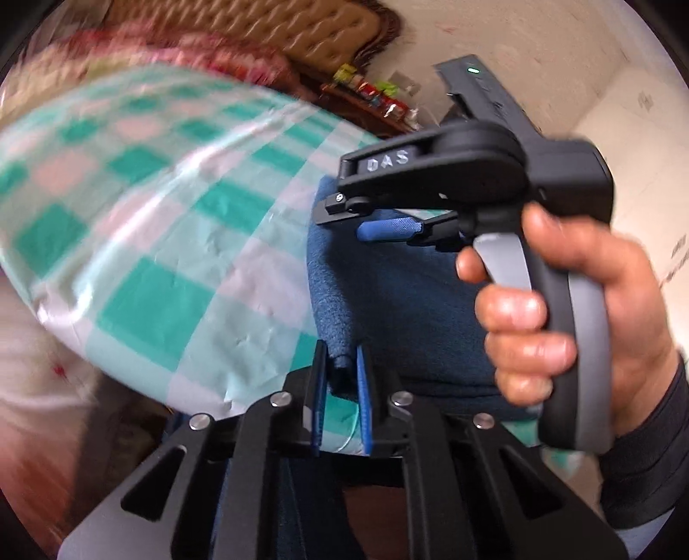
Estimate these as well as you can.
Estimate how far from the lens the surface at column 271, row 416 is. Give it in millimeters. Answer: Somewhere near 70 mm.
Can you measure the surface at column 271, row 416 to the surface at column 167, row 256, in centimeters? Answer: They're about 13.0 cm apart.
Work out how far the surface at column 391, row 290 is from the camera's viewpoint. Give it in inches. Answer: 8.2 in from the camera.
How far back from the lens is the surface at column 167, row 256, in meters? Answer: Maybe 0.143 m.
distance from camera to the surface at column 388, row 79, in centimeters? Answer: 117.4 cm, roughly.
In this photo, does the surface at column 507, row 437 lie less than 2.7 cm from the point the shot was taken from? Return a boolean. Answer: false
